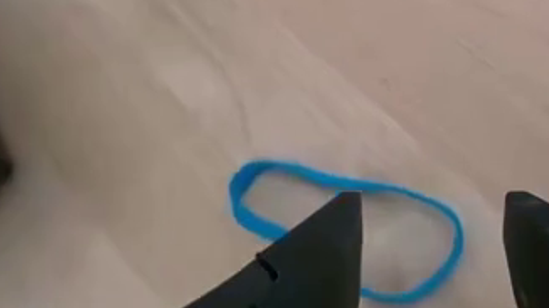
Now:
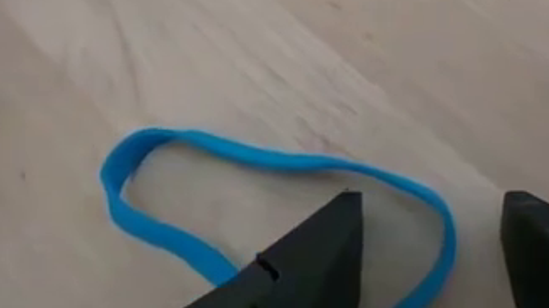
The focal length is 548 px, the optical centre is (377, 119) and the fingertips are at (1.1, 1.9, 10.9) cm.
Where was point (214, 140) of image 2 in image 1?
[300, 168]
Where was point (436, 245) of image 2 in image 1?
[449, 244]
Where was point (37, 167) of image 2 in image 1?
[182, 184]
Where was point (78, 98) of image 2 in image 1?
[208, 137]
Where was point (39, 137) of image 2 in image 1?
[183, 163]
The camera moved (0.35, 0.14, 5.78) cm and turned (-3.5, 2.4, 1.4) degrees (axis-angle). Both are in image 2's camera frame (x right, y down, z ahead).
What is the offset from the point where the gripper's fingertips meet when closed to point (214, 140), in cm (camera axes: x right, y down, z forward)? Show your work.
In image 1: (300, 168)
Lens distortion: small
Without the rotation = (300, 168) rotated by (3.5, -2.4, -1.4) degrees = (278, 137)
Disparity in x = 278 - 214 = 64 px
Pixels from centre = 278 - 377 = -99 px
Depth = (focal length * move right - pixels from centre * move ahead) / disparity = (548 * 0.35 - (-99) * 5.78) / 64 = (191.8 - (-572.22)) / 64 = 764.02 / 64 = 11.9 cm
Right of the camera = (x - centre x) * depth / focal length = (214 - 377) * 11.9 / 548 = -3.5 cm
Down from the camera = (y - centre y) * depth / focal length = (140 - 119) * 11.9 / 548 = 0.5 cm
Offset = (right, down, depth) - fingertips = (-3.5, 0.5, 11.9) - (1.1, 1.9, 10.9) = (-4.6, -1.4, 1.0) cm
Would the fingertips close on that exact spot? maybe
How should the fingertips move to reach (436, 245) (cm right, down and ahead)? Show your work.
In image 1: (449, 244)
Lens distortion: small
Without the rotation = (449, 244) rotated by (3.5, -2.4, -1.4) degrees = (428, 207)
Disparity in y = 207 - 245 = -38 px
Pixels from centre = 207 - 119 = 88 px
Depth = (focal length * move down - pixels from centre * move ahead) / disparity = (548 * 0.14 - 88 * 5.78) / (-38) = (76.72 - 508.64) / (-38) = -431.92 / (-38) = 11.4 cm
Right of the camera = (x - centre x) * depth / focal length = (436 - 377) * 11.4 / 548 = 1.2 cm
Down from the camera = (y - centre y) * depth / focal length = (245 - 119) * 11.4 / 548 = 2.6 cm
Offset = (right, down, depth) - fingertips = (1.2, 2.6, 11.4) - (1.1, 1.9, 10.9) = (0.1, 0.7, 0.5) cm
Would the fingertips close on that exact spot? yes
